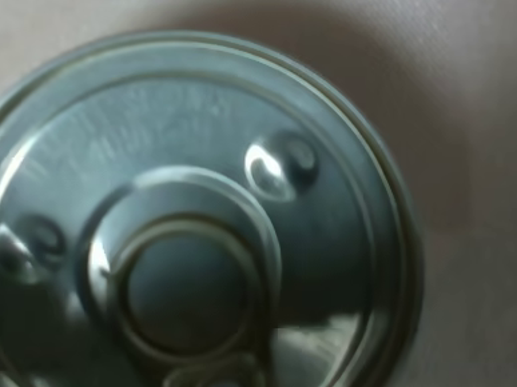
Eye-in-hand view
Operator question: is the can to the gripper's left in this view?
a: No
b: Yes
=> b: Yes
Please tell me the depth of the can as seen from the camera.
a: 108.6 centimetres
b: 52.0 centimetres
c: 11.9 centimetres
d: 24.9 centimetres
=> c: 11.9 centimetres
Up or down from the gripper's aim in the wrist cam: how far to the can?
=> Up: 1.1 centimetres.
